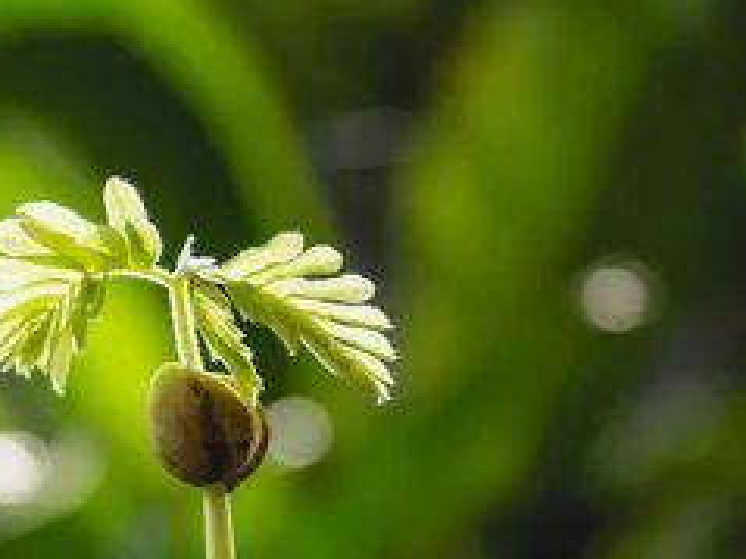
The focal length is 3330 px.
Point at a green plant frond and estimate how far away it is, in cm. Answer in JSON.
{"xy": [310, 307], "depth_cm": 39.4}
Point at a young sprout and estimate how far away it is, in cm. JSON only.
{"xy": [185, 391], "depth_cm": 37.8}
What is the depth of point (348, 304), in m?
0.401
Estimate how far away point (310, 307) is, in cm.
39.4
